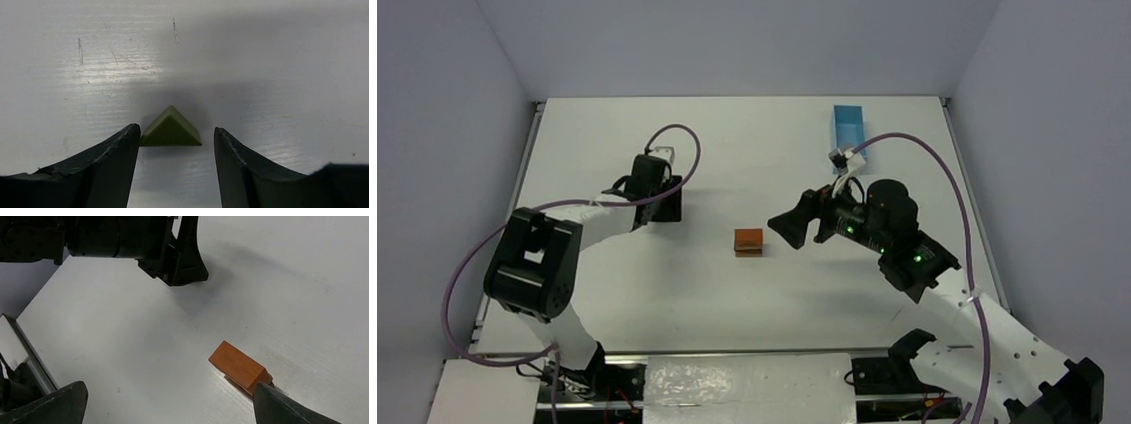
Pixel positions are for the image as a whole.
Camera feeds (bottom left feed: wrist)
(1) sideways move needed to align with the orange block at (238, 365) (cm)? Count right as positive.
Solution: 6.9
(2) How far does the hand need to go straight ahead to be even with the orange block at (238, 365) (cm)?
Solution: 11.1
